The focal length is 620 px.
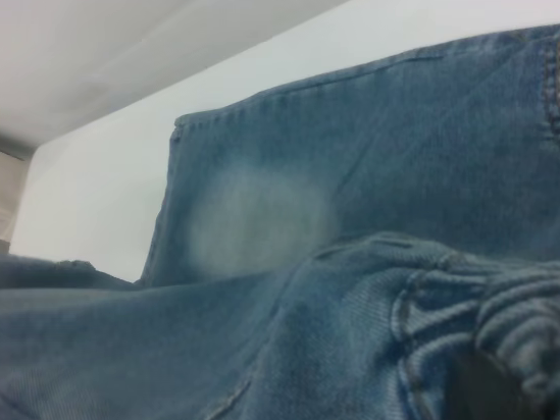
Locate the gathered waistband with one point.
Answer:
(548, 328)

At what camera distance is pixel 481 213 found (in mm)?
322

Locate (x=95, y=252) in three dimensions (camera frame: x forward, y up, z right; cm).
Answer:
(69.0, -4.7, -20.6)

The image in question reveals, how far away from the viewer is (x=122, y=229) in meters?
0.657

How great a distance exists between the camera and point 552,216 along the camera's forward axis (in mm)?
297

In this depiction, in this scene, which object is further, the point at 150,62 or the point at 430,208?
the point at 150,62

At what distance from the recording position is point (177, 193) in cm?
54.3

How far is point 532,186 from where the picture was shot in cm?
30.8

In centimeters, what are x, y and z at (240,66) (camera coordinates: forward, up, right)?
(57.2, 13.1, -3.6)

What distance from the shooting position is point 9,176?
101.2 centimetres

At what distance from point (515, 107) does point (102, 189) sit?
51.4cm

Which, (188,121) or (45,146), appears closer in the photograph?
(188,121)

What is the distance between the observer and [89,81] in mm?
778

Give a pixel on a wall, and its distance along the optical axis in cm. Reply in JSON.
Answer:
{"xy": [100, 38], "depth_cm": 66.7}

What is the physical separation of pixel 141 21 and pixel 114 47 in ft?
0.241

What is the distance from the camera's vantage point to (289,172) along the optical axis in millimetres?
444

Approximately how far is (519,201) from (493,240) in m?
0.023

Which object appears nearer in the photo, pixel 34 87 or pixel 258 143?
pixel 258 143

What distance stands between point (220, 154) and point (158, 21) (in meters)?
0.191
